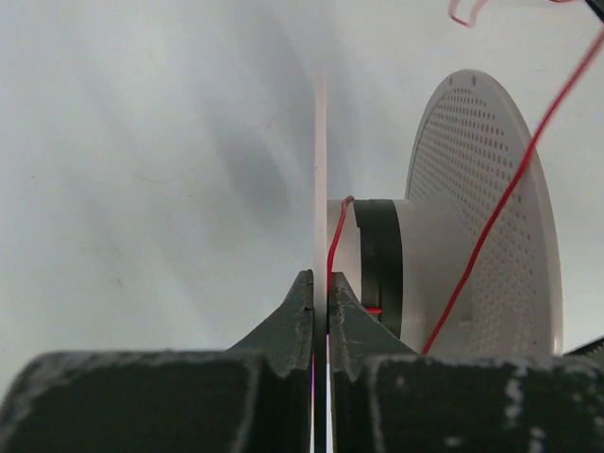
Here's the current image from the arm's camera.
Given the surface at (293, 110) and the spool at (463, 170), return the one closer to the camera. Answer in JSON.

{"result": "spool at (463, 170)"}

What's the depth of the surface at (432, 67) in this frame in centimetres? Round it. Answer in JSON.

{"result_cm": 36}

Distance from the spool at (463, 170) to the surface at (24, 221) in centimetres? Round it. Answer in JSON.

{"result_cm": 41}

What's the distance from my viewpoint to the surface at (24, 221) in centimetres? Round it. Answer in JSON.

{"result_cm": 41}

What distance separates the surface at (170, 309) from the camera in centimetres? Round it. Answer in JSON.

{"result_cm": 40}

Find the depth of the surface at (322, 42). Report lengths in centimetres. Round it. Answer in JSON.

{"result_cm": 37}

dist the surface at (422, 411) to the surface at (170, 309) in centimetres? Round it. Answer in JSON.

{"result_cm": 40}

